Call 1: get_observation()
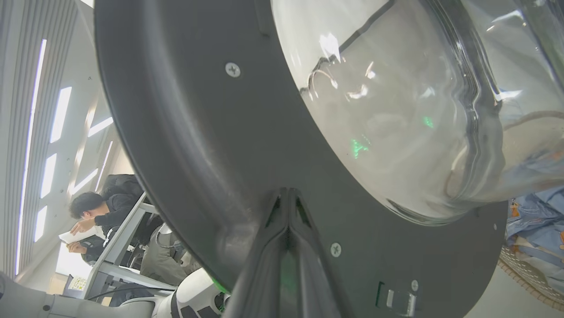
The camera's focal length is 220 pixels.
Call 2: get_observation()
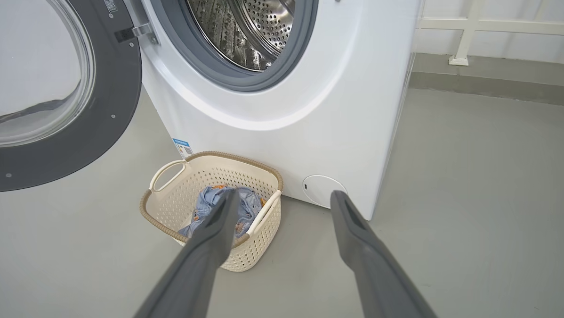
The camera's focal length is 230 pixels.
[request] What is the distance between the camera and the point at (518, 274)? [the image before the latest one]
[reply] Close to 0.360m.
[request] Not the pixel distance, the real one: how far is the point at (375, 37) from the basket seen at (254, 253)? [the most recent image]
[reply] Around 0.390m, point to point.
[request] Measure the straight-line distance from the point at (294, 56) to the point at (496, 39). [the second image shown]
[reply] I get 1.028m.
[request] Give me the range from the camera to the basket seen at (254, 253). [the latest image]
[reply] Looks like 0.432m.
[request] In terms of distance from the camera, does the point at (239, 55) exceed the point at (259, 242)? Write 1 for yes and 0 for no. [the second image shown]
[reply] 1
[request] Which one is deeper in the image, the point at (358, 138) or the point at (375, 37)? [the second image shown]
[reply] Farther: the point at (358, 138)
